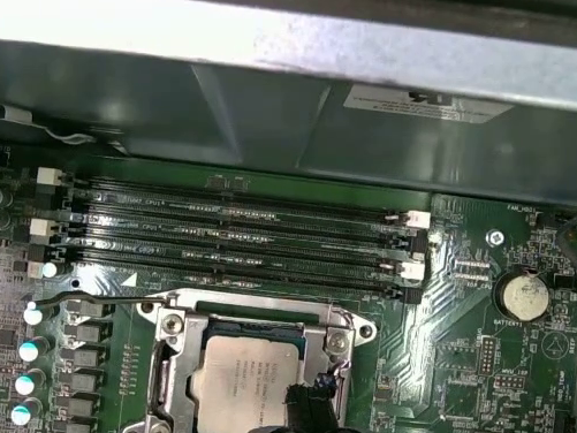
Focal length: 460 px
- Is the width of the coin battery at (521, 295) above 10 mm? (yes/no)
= yes
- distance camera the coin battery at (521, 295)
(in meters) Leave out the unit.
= 0.195
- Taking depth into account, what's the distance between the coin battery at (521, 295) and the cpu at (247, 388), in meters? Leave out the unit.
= 0.124
